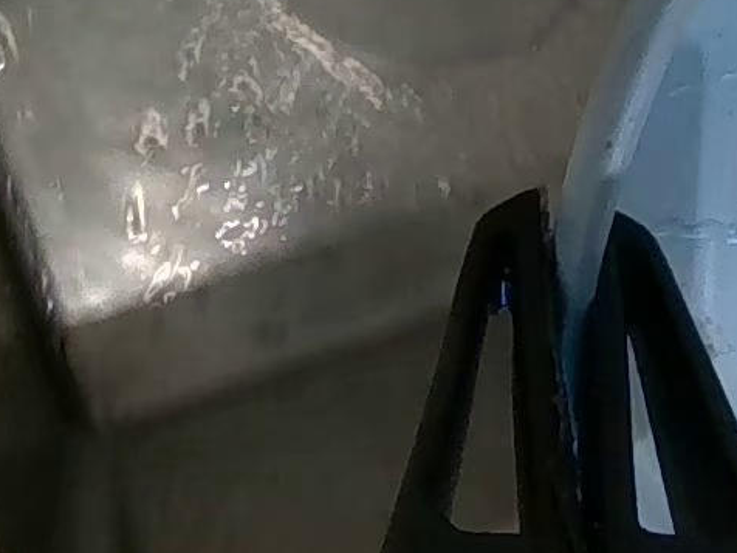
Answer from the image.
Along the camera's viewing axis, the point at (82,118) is 43.0 centimeters out.
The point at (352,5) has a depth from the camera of 45.9 centimeters.
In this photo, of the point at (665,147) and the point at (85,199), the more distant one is the point at (85,199).
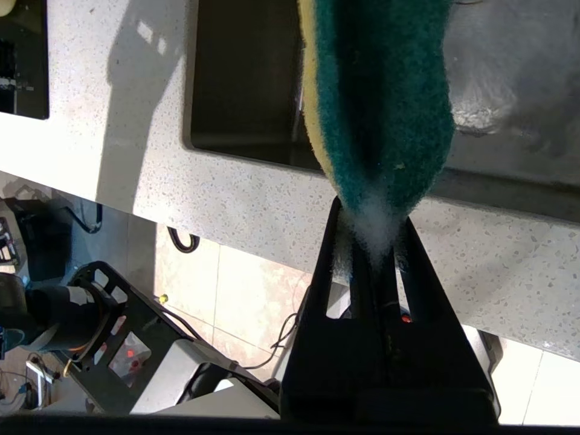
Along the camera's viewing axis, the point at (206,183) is 45.3 centimeters out.
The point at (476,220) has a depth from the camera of 29.7 centimeters.
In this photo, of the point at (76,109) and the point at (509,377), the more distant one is the point at (509,377).
